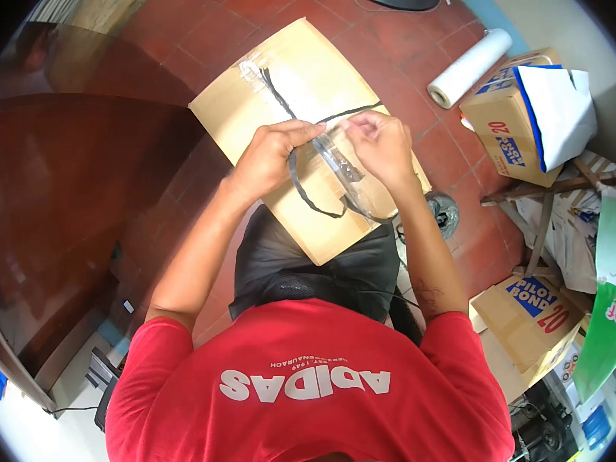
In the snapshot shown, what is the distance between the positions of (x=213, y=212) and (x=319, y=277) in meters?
0.253

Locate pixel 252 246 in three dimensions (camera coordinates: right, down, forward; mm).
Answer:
(-131, 35, 547)

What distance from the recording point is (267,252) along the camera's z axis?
53.3 centimetres

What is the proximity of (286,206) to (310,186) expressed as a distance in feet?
0.203

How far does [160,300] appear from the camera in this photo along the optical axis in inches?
10.63

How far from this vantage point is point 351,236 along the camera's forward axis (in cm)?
46.9

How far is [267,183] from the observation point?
0.943ft

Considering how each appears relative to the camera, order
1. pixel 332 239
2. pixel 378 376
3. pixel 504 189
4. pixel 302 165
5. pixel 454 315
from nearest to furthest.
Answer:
pixel 378 376 → pixel 454 315 → pixel 302 165 → pixel 332 239 → pixel 504 189

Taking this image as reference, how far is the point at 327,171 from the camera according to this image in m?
0.429

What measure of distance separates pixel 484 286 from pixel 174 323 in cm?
110.6

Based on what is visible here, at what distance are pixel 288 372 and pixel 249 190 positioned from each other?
0.221 metres

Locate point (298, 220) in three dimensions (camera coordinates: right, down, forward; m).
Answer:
(-0.019, -0.020, 0.461)

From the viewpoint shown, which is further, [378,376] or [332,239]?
[332,239]

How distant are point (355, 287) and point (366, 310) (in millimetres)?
56

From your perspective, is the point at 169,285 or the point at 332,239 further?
the point at 332,239

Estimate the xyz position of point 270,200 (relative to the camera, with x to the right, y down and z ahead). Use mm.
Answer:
(-75, -61, 462)

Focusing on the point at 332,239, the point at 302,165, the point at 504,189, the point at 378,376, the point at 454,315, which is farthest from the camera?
the point at 504,189

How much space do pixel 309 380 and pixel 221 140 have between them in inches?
16.89

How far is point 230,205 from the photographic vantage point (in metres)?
0.285

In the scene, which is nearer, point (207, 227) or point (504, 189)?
point (207, 227)

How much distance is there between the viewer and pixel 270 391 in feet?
0.651

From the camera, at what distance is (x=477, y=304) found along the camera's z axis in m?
0.773

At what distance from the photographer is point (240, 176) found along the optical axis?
281 millimetres
